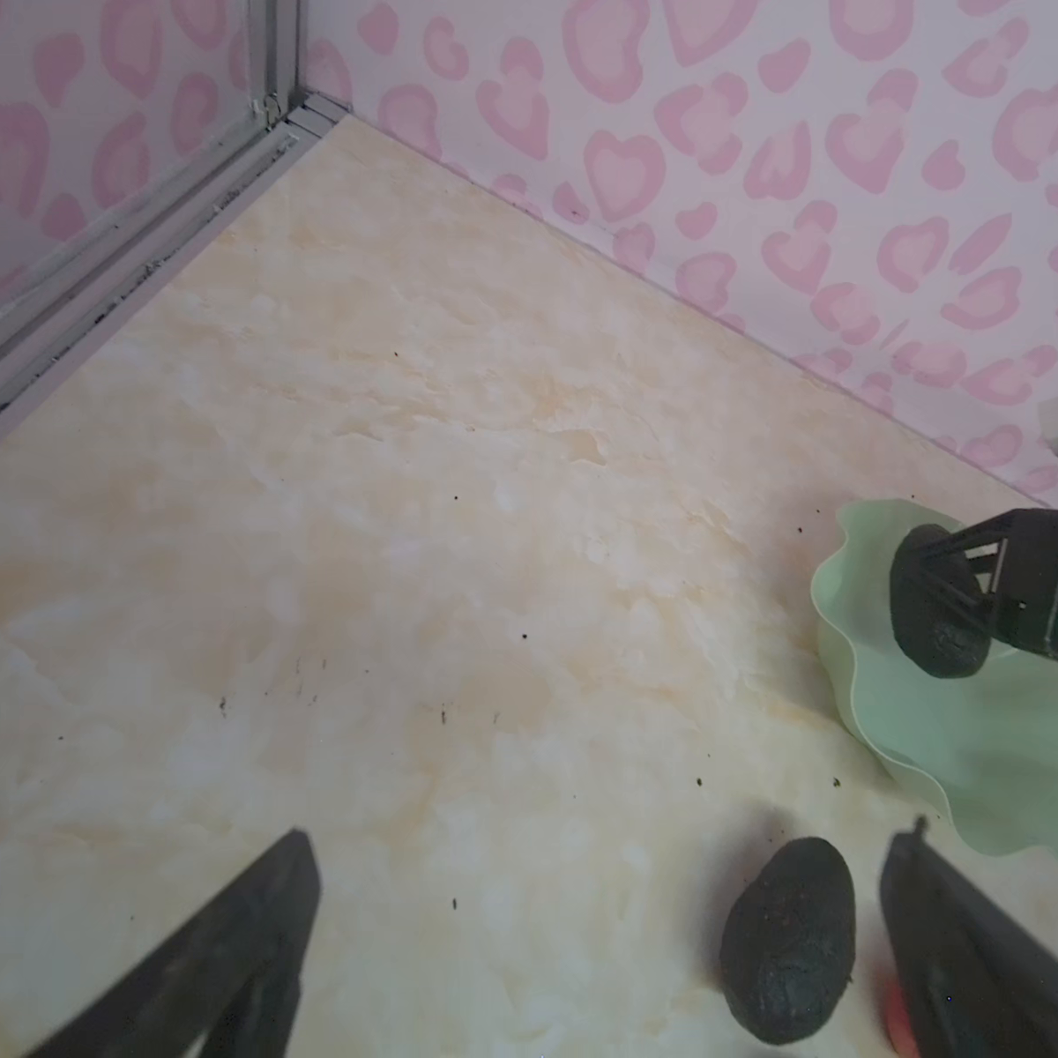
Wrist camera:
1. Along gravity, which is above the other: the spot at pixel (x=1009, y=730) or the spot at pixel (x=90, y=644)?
It's the spot at pixel (x=1009, y=730).
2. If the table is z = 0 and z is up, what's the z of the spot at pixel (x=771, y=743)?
Its height is 0 millimeters.
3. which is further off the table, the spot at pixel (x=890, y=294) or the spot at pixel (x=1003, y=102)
It's the spot at pixel (x=1003, y=102).
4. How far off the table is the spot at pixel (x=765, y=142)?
Its height is 131 millimeters.
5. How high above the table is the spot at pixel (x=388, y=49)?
Its height is 41 millimeters.
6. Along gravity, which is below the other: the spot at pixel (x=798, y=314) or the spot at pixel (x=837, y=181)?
The spot at pixel (x=798, y=314) is lower.
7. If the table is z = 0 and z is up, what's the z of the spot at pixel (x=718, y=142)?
Its height is 113 millimeters.
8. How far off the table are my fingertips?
I'd estimate 202 millimeters.
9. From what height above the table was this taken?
It's 300 millimeters up.
